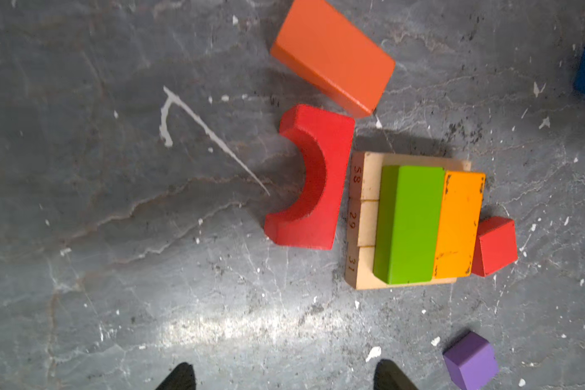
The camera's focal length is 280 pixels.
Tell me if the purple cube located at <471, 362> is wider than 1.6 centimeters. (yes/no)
yes
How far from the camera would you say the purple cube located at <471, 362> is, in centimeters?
Approximately 20.0 centimeters.
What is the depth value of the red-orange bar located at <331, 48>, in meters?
0.136 meters from the camera.
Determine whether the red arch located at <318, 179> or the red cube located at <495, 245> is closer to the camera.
Closer: the red arch
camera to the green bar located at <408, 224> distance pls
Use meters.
Close to 0.151 meters.
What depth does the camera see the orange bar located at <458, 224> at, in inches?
It's roughly 6.4 inches from the lens.
